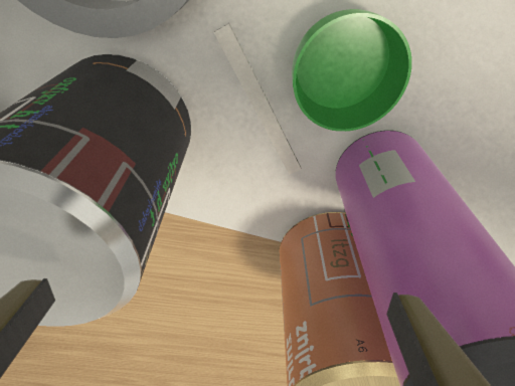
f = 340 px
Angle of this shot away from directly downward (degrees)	37
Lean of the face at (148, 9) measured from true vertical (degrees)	90
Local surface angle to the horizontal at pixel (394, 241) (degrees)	90
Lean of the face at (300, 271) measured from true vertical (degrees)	0
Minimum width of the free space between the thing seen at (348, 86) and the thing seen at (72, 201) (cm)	5.8
